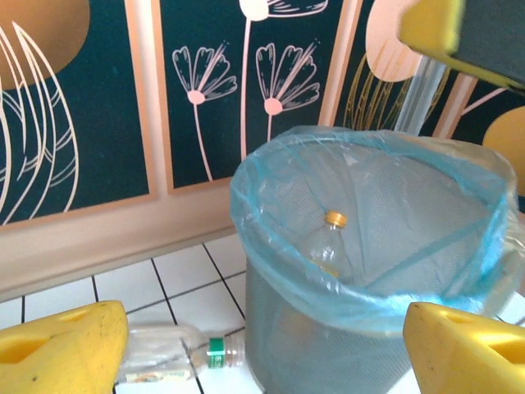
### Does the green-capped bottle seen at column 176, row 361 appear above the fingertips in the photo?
no

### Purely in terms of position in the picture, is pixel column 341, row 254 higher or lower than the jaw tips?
higher

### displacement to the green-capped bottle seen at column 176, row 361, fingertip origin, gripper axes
left: 11.5 cm, down: 31.4 cm and forward: 22.0 cm

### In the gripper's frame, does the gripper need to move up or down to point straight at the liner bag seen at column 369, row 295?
down

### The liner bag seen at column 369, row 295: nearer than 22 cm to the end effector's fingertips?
yes

